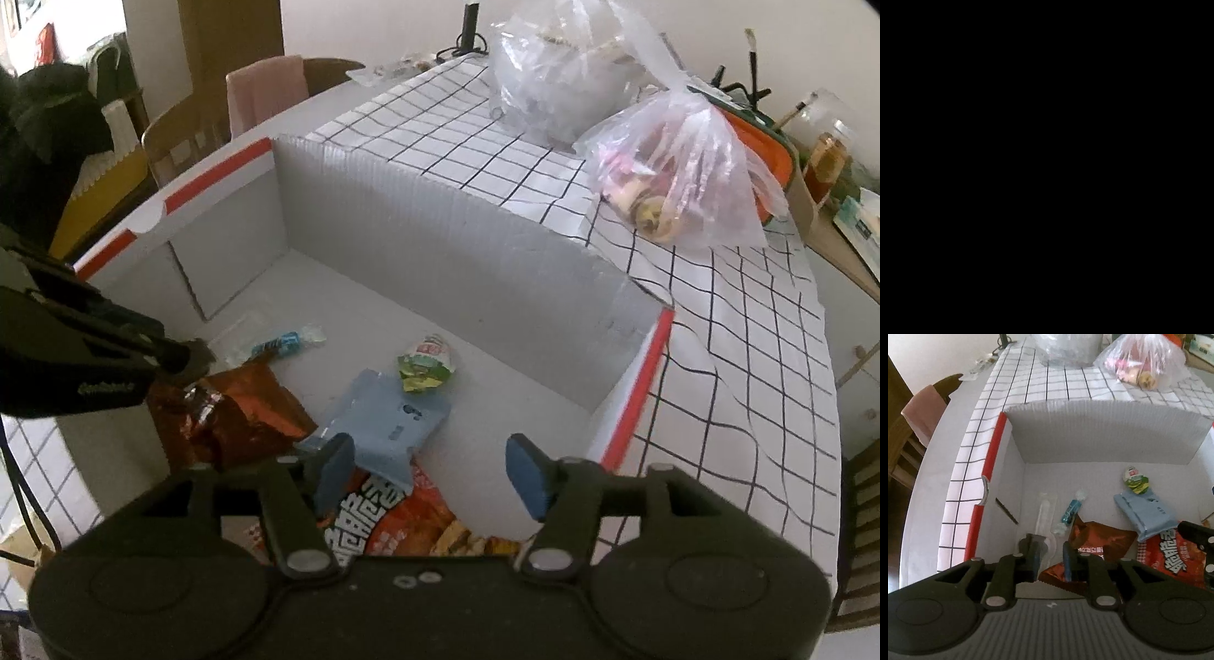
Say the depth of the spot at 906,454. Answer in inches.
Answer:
19.3 inches.
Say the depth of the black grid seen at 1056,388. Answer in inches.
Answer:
15.0 inches.
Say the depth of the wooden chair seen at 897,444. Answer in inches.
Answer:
17.3 inches.
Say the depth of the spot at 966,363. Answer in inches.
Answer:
26.1 inches.
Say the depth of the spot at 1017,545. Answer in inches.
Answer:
9.1 inches.
